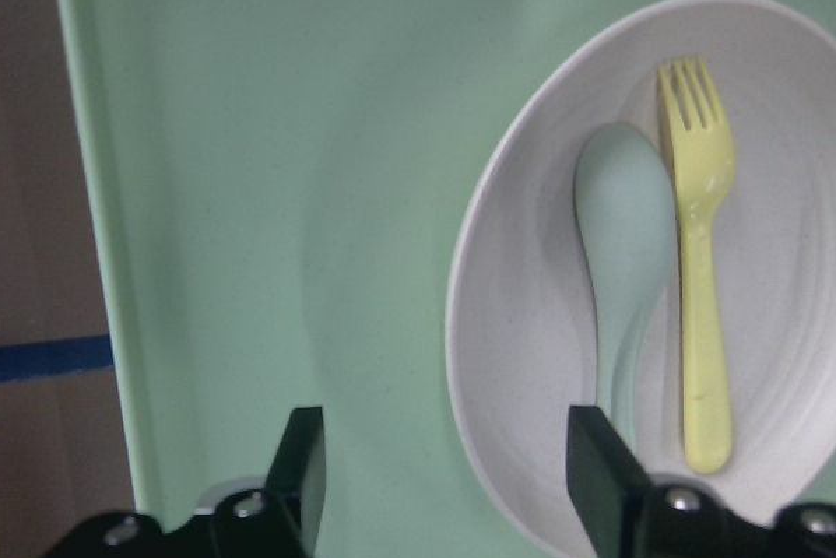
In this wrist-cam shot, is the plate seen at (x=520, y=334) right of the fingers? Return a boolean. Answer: true
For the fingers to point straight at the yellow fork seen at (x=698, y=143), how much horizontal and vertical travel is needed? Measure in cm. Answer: 9 cm to the right and 7 cm up
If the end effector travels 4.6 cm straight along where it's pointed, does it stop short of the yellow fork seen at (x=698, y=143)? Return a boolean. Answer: true
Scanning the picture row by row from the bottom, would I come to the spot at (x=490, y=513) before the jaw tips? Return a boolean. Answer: true
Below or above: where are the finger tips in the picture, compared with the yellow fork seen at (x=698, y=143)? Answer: below
